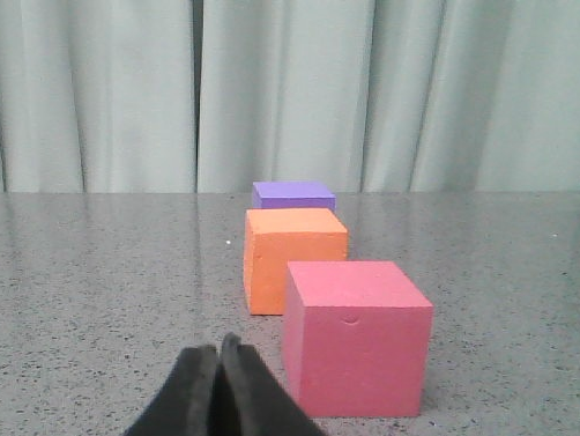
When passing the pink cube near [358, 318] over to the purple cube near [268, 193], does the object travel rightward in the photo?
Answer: no
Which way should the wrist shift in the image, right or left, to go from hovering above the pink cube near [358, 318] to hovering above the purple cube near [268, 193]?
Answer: left
